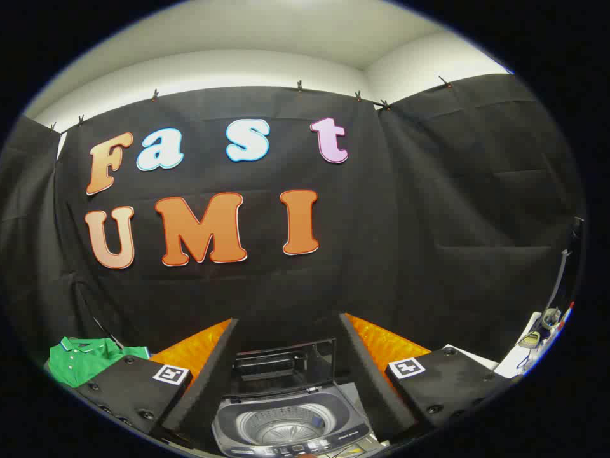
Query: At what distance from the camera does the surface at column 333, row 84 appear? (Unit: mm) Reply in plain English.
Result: From where the picture was taken, the surface at column 333, row 84 is about 1051 millimetres away.
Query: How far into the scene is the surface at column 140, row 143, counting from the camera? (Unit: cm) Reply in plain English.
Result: The range from the camera to the surface at column 140, row 143 is 62.7 centimetres.
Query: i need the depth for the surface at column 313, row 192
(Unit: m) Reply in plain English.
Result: Measured from the camera, the surface at column 313, row 192 is 0.937 metres away.
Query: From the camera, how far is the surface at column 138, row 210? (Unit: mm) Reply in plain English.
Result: Measured from the camera, the surface at column 138, row 210 is 653 millimetres away.
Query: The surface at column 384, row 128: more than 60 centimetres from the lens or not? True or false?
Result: true
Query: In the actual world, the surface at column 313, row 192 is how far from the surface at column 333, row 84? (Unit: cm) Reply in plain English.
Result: The direct distance between the surface at column 313, row 192 and the surface at column 333, row 84 works out to 97.4 centimetres.
